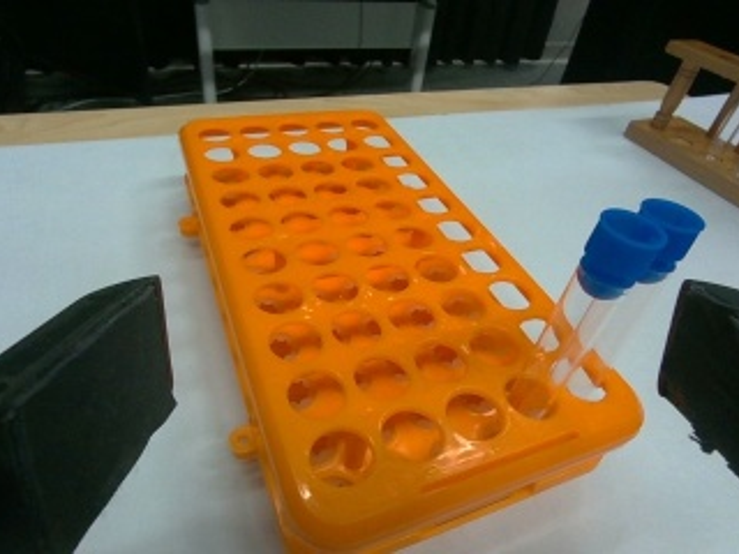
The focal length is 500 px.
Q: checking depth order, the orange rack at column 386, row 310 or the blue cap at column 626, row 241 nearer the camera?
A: The blue cap.
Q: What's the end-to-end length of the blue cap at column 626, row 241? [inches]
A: 0.9 inches.
